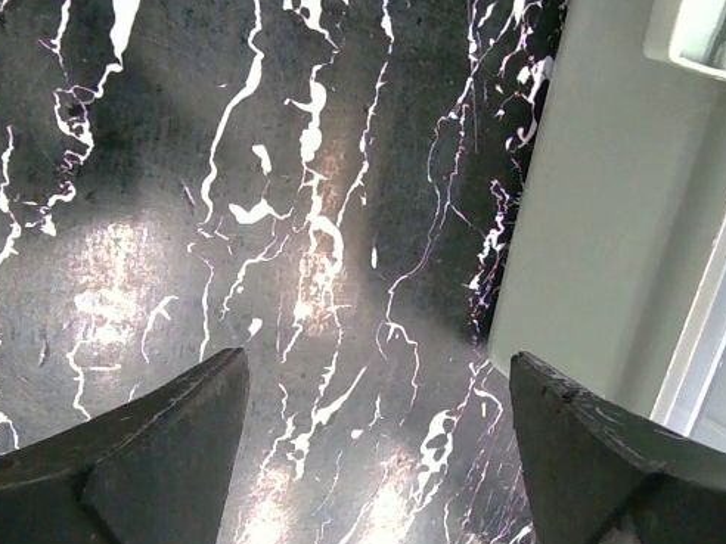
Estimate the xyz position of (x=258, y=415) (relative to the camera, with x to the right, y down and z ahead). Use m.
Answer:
(-0.046, 0.063, 0.252)

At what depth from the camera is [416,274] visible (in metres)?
0.271

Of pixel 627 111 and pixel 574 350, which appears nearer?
pixel 627 111

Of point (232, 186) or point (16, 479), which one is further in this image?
point (232, 186)

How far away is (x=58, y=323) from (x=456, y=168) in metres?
0.171

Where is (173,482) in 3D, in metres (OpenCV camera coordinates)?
(-0.032, 0.036, 0.098)

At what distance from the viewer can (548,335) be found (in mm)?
242

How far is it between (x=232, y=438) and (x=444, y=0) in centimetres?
18.2

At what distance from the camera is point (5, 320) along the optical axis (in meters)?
0.185

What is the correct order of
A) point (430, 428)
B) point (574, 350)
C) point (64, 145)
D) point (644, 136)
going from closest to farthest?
point (64, 145)
point (644, 136)
point (574, 350)
point (430, 428)

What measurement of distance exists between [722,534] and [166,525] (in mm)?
81

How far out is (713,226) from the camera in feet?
0.583

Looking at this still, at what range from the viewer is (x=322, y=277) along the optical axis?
243mm

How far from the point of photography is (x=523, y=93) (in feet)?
0.867

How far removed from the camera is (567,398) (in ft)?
0.341

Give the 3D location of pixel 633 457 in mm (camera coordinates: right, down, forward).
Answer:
(37, 25, 76)

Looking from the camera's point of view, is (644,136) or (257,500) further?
(257,500)

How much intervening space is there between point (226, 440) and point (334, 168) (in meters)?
0.126

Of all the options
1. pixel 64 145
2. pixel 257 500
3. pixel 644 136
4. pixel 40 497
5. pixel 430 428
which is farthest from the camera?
pixel 430 428

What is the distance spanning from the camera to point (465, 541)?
1.269 ft

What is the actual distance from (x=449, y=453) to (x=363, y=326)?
4.77 inches

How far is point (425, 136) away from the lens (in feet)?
0.802

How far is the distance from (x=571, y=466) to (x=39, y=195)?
0.166m
